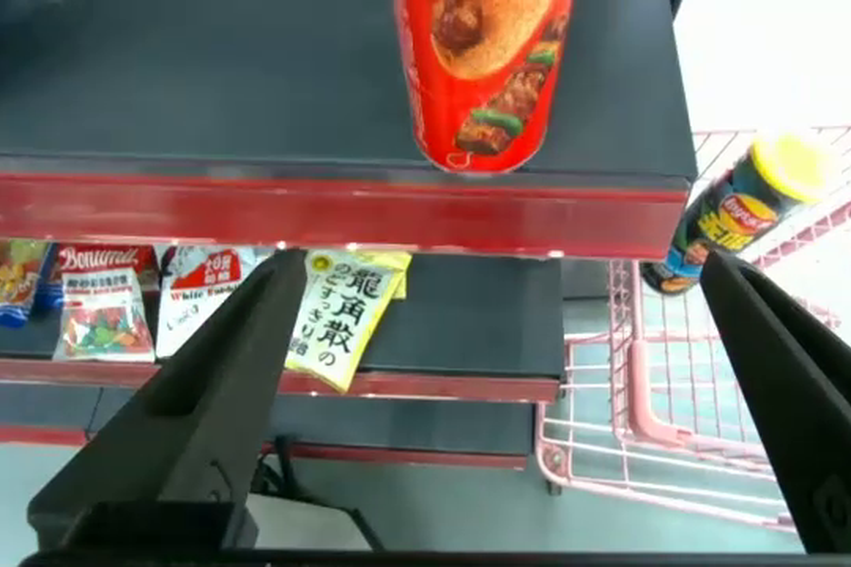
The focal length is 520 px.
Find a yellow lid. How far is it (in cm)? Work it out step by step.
Location: (795, 164)
Edge pixels: (753, 141), (828, 182)
Span in the image = sqrt((828 - 753)**2 + (182 - 141)**2) = 85 px
Physical span ~ 6.1 cm
Distance = focal length * physical span / span in the image = 520 * 6.1 / 85 = 37.3 cm
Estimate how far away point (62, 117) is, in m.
0.27
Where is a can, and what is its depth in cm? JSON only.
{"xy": [483, 46], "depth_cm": 17.6}
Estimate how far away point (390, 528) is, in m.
1.03
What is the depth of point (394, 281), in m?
0.66
